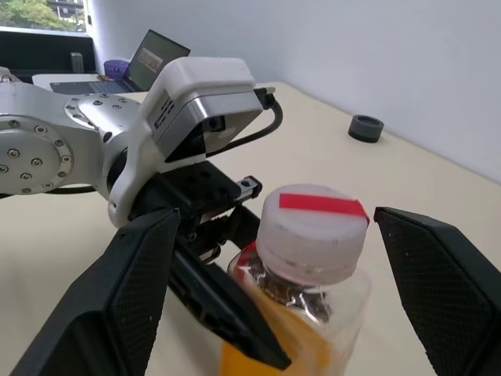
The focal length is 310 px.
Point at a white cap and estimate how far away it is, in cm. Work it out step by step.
Pixel: (308, 243)
Opposite edges: (261, 224), (362, 246)
Span in the image = sqrt((362 - 261)**2 + (246 - 224)**2) = 103 px
Actual span ~ 3.5 cm
Depth = focal length * actual span / span in the image = 310 * 3.5 / 103 = 10.5 cm
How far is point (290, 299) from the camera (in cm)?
11.2
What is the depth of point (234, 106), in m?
0.13
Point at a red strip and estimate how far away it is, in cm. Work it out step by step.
Pixel: (290, 200)
Opposite edges: (279, 197), (365, 212)
Span in the image = sqrt((365 - 279)**2 + (212 - 197)**2) = 87 px
Actual span ~ 3.1 cm
Depth = focal length * actual span / span in the image = 310 * 3.1 / 87 = 11.0 cm
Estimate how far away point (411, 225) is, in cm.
8.4
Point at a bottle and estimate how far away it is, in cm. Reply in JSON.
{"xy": [298, 272], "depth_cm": 10.6}
